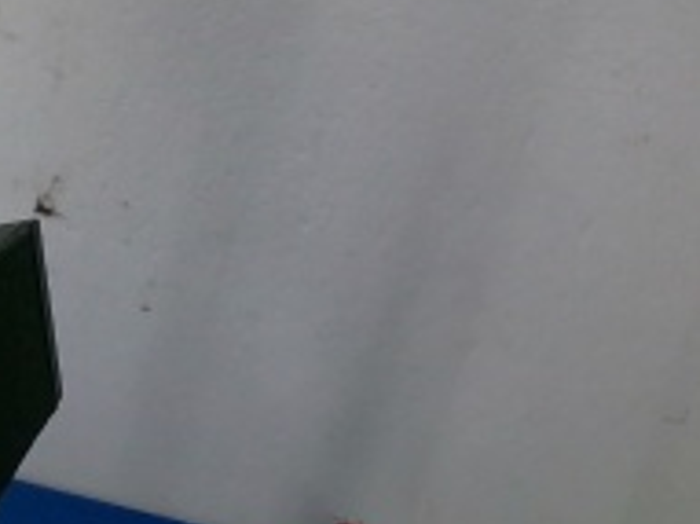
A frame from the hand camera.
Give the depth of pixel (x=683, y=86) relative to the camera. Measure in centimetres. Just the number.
22.2
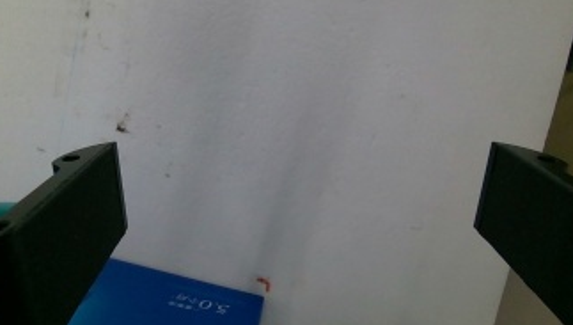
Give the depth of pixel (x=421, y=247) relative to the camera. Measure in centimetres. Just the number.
24.6
